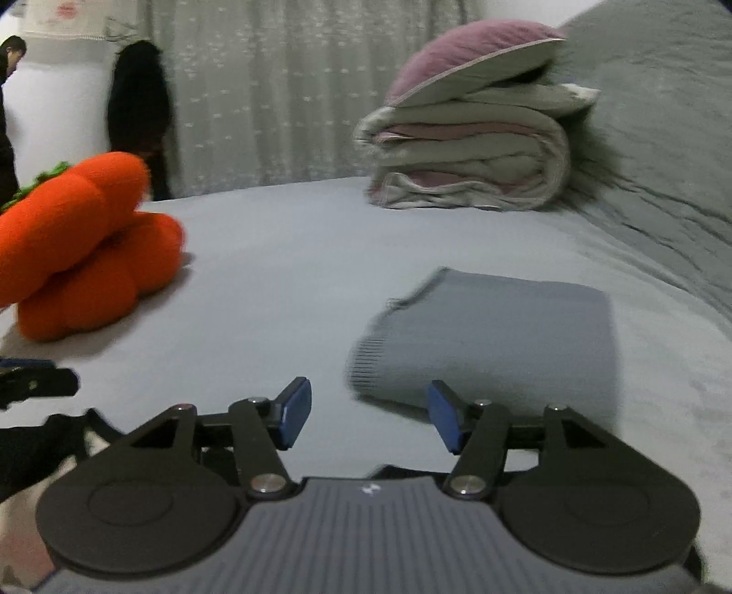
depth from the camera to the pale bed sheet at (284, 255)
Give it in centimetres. 55.4
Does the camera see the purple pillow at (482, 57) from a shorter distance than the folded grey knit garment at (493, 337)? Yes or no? no
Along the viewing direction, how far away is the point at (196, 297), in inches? 17.4
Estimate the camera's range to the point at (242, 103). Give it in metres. 1.939
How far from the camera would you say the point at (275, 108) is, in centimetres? 193.7
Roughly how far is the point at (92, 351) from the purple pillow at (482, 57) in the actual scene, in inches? 32.2
